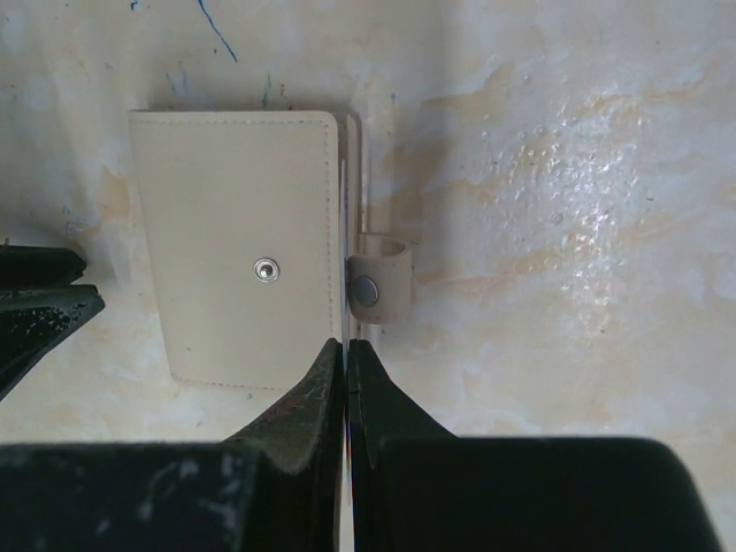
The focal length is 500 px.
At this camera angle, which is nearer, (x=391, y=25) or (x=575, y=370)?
(x=391, y=25)

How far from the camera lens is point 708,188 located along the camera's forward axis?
0.491 feet

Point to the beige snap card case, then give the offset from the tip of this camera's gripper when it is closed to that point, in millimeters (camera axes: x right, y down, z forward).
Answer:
(232, 243), offset (-41, -33, 21)

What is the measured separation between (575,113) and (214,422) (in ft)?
0.63

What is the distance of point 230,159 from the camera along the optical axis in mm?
158

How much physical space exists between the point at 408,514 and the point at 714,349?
178 millimetres

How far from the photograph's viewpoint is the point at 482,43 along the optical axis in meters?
0.15

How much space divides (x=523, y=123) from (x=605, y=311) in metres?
0.07

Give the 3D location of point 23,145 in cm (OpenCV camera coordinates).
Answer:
(-13.6, -5.1, 19.3)

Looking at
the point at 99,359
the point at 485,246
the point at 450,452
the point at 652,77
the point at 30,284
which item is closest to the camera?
the point at 450,452

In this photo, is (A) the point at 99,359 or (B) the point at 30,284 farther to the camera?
(A) the point at 99,359

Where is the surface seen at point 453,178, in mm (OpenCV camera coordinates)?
(28, -32, 164)

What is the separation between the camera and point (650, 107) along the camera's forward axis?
145 millimetres

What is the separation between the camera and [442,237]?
0.566ft

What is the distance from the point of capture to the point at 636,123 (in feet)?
0.48

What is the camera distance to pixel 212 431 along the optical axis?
0.753 ft

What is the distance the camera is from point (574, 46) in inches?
5.63

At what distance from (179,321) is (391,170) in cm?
9.7
